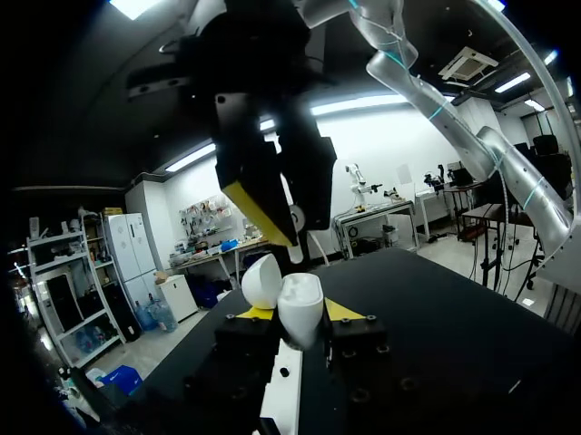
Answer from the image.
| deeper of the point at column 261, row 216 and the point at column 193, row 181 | the point at column 193, row 181 |
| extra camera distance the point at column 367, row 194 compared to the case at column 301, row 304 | 2.7 m |
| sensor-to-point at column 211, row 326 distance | 0.4 m |
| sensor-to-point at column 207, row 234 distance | 3.2 m |
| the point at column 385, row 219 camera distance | 2.9 m |
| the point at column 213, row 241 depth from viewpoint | 3.2 m |
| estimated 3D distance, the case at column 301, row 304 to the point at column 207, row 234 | 3.6 m |
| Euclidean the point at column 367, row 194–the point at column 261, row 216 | 2.9 m |
